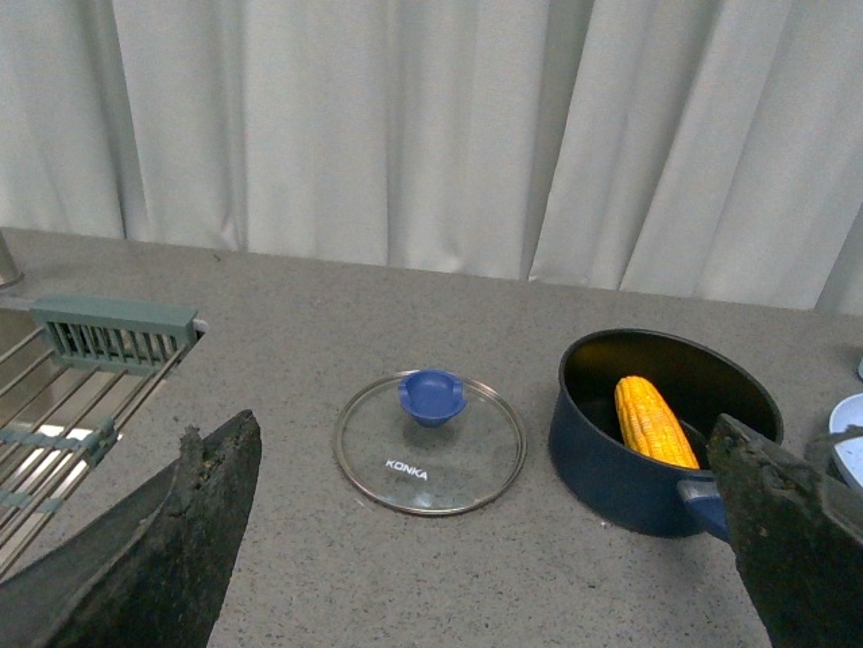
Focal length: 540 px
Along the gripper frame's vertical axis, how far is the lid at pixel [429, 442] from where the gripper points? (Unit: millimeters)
The up/down offset of the lid at pixel [429, 442] from the tool axis, in the gripper's frame, is 256 millimeters down.
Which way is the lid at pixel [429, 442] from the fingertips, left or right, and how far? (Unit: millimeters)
11 millimeters to the left, more or less.
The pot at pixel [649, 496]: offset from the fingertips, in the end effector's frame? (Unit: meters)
Using the gripper's own axes, the move from the fingertips to the pot at pixel [649, 496] is 0.146 meters to the right, 0.224 meters down and 0.193 meters forward.
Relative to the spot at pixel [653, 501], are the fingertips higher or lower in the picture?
The fingertips are higher in the picture.
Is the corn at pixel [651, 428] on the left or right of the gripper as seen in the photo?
Confirmed: right.
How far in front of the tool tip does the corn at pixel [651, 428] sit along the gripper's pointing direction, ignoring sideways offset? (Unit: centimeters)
25.0 centimeters or so.
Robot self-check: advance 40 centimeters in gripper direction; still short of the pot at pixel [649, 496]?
No
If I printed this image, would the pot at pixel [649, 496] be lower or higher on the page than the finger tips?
In the image, the pot at pixel [649, 496] appears lower than the finger tips.
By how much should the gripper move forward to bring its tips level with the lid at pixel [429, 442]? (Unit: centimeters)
I'd say 28.6 centimeters.
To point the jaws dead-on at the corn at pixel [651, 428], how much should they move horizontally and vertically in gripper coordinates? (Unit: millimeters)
Shift 165 millimeters to the right and 210 millimeters down.
